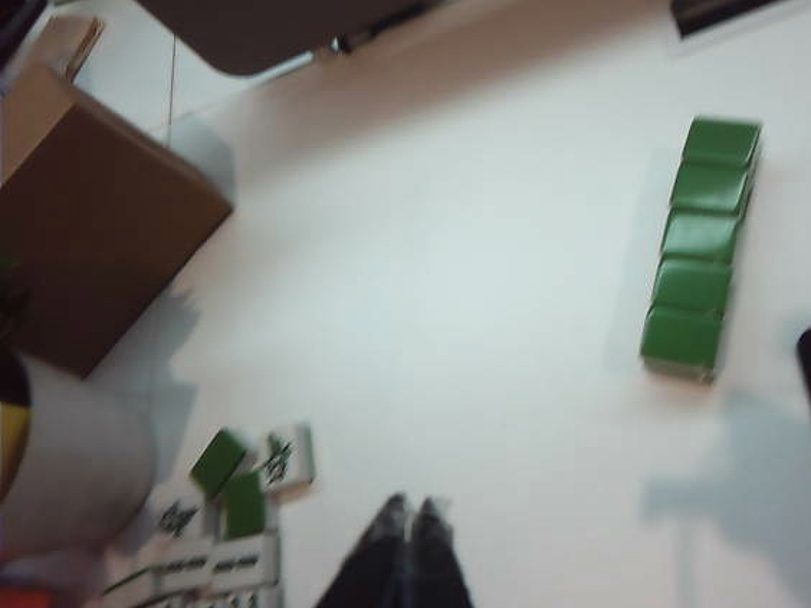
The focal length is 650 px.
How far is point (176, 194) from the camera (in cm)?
58.7
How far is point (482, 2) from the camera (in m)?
0.620
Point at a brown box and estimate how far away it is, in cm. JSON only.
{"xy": [104, 212], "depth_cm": 54.8}
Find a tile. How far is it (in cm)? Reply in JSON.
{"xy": [692, 285], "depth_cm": 40.4}
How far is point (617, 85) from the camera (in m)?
0.529
